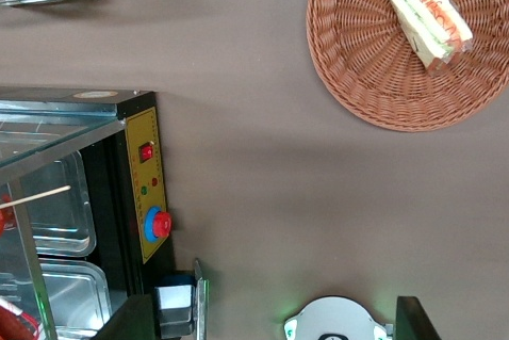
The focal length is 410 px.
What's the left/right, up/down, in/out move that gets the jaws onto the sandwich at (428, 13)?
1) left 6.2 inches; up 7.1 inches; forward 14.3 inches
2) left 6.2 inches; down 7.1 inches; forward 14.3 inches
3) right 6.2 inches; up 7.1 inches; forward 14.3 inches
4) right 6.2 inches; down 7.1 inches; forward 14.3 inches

3

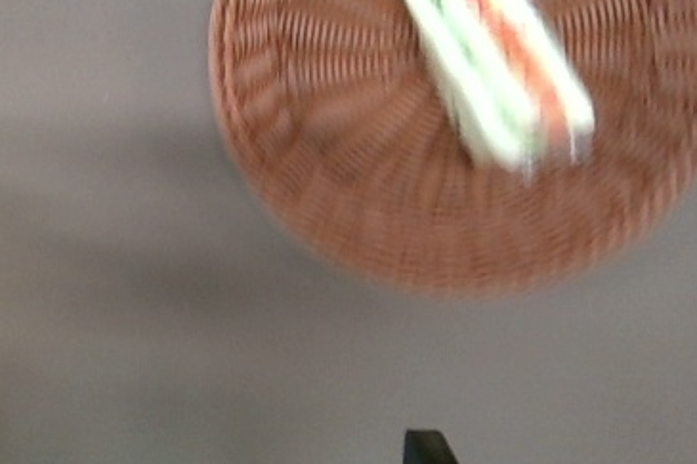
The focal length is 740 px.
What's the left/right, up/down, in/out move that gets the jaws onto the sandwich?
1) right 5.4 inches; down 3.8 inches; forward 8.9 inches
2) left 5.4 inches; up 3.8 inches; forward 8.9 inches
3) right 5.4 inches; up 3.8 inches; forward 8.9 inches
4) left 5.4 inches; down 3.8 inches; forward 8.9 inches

3

